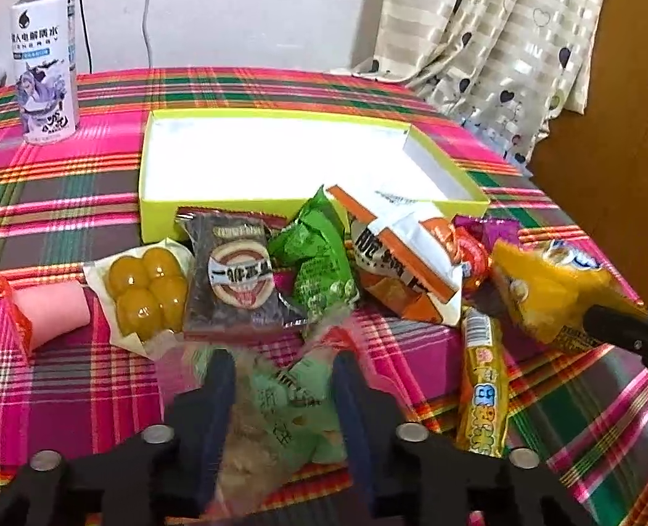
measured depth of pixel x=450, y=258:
17.9 cm
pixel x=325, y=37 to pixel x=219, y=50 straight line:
24.1 cm
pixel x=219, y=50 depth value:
69.9 cm
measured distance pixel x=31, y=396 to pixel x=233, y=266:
12.7 cm
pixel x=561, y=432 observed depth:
19.1 cm
